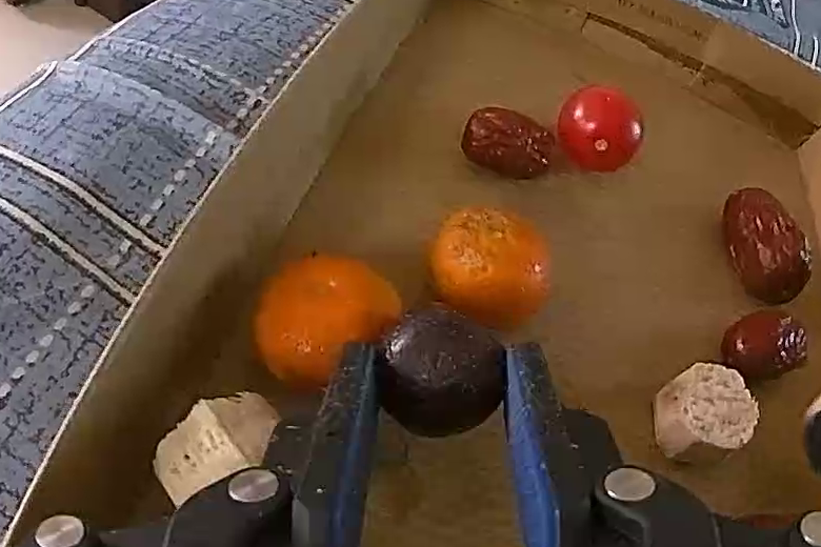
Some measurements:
If this photo were mirrored horizontally, which would appear on the left, the dark round fruit at 442,364 or the red tomato at 600,126?
the red tomato

If sunlight bounced off a mirror at the red tomato at 600,126 and landed on the dark round fruit at 442,364, which way in the frame would the reflected light travel, right or left?
left

If the red tomato at 600,126 is ranked as more distant from the camera than the dark round fruit at 442,364, is that ranking wrong or correct?
correct

